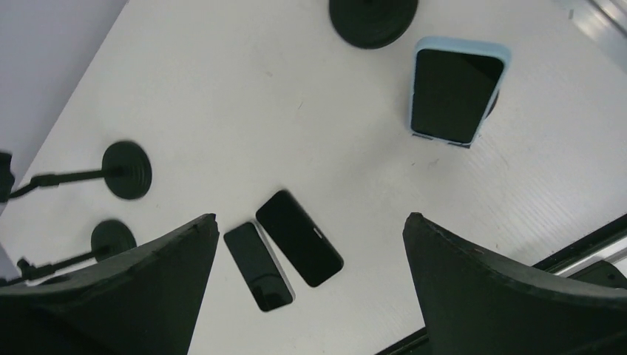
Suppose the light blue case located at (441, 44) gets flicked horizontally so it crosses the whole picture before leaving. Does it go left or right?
Left
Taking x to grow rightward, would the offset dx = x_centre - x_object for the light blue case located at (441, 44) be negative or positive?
Negative
